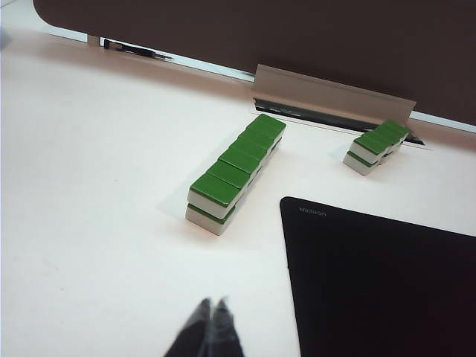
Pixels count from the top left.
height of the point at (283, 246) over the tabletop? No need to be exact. 0 centimeters
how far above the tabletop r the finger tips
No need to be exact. 17 centimeters
